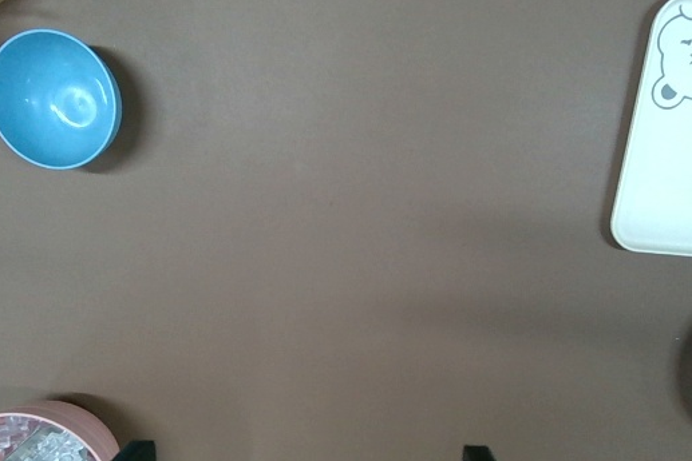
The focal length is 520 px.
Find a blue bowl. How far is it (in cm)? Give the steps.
Position in the image: (54, 99)
Endpoints: (7, 143), (96, 54)
Apparent size = √((96 − 7)² + (143 − 54)²) = 126 px
Real size ≈ 13.6 cm
Depth = focal length × real size / apparent size = 520 × 13.6 / 126 = 56.1 cm
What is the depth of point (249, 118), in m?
0.569
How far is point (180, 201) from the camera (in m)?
0.593
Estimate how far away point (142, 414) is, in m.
0.659
